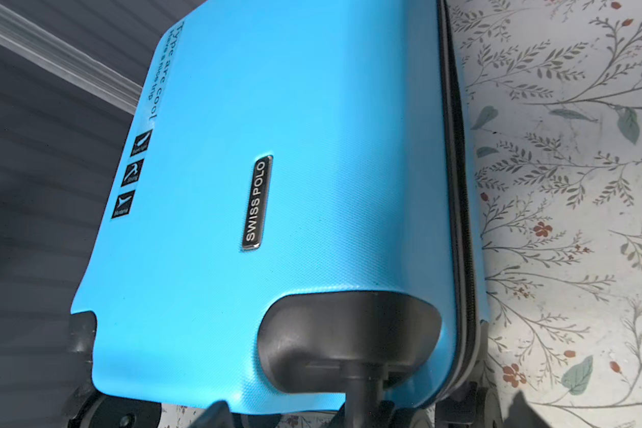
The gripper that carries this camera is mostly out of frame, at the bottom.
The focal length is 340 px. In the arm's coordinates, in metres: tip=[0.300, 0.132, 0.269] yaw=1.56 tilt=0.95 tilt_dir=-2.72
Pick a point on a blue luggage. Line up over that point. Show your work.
Blue luggage: pixel (280, 286)
Spot straight below the gripper: (512, 381)
Offset right in the picture ~ -0.070 m
Offset up in the picture ~ 0.048 m
Picture right, in the arm's axes = (cos(yaw), sin(yaw)) = (cos(1.56), sin(1.56)) = (0.011, 1.000)
Picture up, in the arm's axes = (-sin(yaw), cos(yaw)) = (-1.000, 0.011)
Move = offset right * picture right + offset up * picture up = -0.070 * (0.011, 1.000) + 0.048 * (-1.000, 0.011) = (-0.049, -0.069) m
Goal = tip + move = (0.300, 0.132) + (-0.049, -0.069) = (0.251, 0.063) m
Distance to move = sqrt((-0.049)**2 + (-0.069)**2) = 0.085 m
Lined up before moving (within 0.02 m)? 0.085 >= 0.02, so no
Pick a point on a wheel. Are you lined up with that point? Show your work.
Wheel: pixel (117, 425)
Spot straight below the gripper: (512, 381)
Offset right in the picture ~ -0.278 m
Offset up in the picture ~ -0.029 m
Picture right, in the arm's axes = (cos(yaw), sin(yaw)) = (cos(1.56), sin(1.56)) = (0.011, 1.000)
Picture up, in the arm's axes = (-sin(yaw), cos(yaw)) = (-1.000, 0.011)
Move = offset right * picture right + offset up * picture up = -0.278 * (0.011, 1.000) + (-0.029) * (-1.000, 0.011) = (0.026, -0.278) m
Goal = tip + move = (0.300, 0.132) + (0.026, -0.278) = (0.326, -0.146) m
Distance to move = sqrt(0.026**2 + (-0.278)**2) = 0.279 m
Lined up (within 0.02 m)? 0.279 >= 0.02, so no
